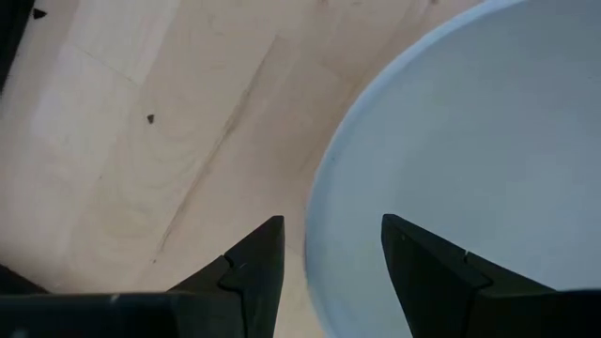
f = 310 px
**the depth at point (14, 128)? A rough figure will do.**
Depth: 17 cm.

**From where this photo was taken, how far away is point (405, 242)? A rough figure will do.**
9 cm from the camera.

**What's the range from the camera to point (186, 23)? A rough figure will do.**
Roughly 15 cm from the viewpoint.

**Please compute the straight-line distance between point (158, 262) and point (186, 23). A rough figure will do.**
My estimate is 14 cm.

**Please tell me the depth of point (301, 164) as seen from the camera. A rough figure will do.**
The depth is 17 cm.

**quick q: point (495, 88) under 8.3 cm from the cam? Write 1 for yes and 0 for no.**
0

